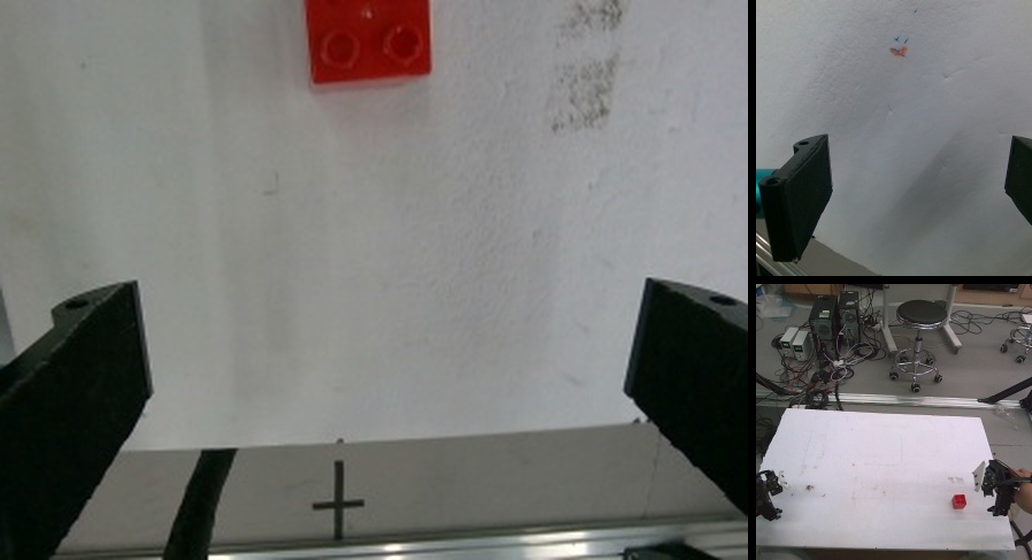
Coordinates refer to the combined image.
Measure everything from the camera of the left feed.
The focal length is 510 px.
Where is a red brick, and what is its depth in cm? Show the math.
Position in the image: (370, 38)
Endpoints: (309, 42), (429, 42)
Size in pixels = 429 - 309 = 120 px
Physical size ≈ 3.6 cm
Depth = focal length * physical size / size in pixels = 510 * 3.6 / 120 = 15.3 cm
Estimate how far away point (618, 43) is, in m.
0.17
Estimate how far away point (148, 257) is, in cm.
18.2
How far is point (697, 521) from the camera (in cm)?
100.8
